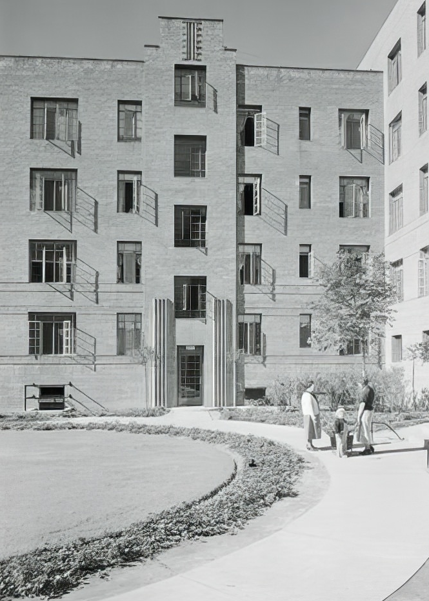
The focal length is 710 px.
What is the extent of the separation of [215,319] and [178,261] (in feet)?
11.0

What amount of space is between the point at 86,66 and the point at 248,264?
12624 mm

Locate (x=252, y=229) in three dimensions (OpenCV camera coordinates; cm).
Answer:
(190, -355, 3556)

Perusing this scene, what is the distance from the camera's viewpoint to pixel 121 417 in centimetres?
2910

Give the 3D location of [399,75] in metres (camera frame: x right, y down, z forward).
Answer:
(8.86, -10.78, 33.95)

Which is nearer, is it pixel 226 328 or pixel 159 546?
pixel 159 546

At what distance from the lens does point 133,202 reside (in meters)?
34.9

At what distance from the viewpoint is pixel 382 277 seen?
3126 cm

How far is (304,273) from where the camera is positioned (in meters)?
35.8

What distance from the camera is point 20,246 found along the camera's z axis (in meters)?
34.6

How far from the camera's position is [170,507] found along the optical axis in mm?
11287

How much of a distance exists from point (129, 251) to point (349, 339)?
38.7 ft

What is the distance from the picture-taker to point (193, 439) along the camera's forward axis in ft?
71.1

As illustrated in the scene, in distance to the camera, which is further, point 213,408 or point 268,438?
point 213,408

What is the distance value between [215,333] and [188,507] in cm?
2344

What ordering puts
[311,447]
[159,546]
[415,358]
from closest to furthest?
[159,546], [311,447], [415,358]

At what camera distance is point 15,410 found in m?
33.4

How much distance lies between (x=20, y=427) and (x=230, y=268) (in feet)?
44.3

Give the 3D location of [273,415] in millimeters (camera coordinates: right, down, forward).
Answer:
(2271, 4392, 27226)

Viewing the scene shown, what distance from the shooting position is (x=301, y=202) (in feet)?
118

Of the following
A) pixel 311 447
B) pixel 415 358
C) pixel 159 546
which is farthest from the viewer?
pixel 415 358

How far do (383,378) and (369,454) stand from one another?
14689mm

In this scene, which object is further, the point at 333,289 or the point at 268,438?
the point at 333,289
